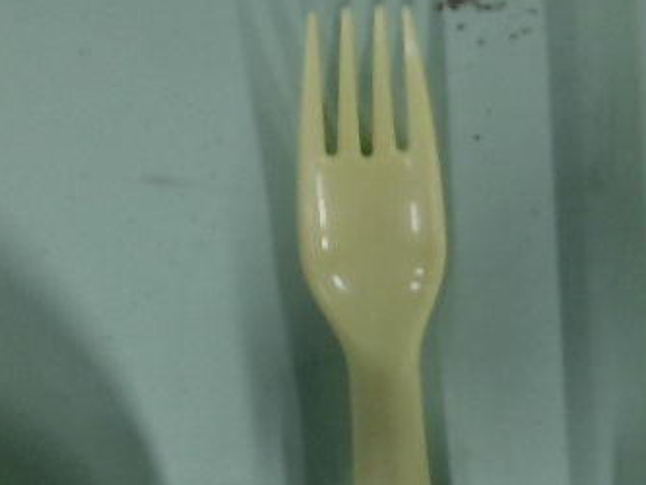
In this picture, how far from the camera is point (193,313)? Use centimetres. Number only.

16.5

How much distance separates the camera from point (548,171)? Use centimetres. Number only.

16.1

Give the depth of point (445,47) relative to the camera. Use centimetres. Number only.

15.9

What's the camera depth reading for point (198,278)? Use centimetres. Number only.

16.4

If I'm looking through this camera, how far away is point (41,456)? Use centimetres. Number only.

16.7

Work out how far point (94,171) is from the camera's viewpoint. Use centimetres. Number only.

16.2

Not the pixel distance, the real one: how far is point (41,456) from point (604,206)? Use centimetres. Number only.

11.2

